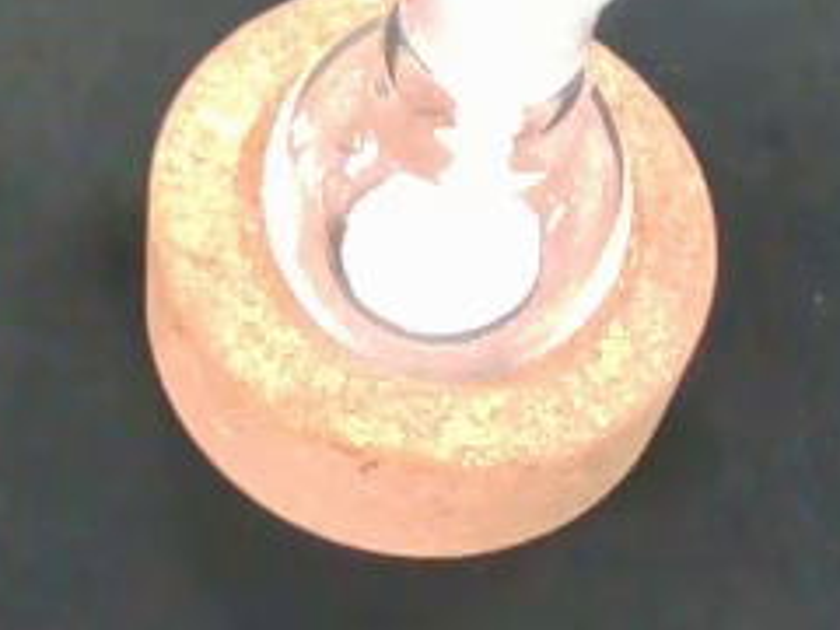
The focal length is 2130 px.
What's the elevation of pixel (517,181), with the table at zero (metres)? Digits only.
0.052
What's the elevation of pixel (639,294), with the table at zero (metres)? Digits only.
0.031
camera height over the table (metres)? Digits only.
0.280
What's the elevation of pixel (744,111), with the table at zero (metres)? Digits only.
0.000
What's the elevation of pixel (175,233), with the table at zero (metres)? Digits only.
0.029
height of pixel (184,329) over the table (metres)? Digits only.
0.025
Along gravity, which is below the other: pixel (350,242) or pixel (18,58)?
pixel (18,58)
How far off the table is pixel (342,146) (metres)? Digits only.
0.044
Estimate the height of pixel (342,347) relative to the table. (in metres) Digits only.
0.031
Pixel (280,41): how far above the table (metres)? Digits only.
0.031
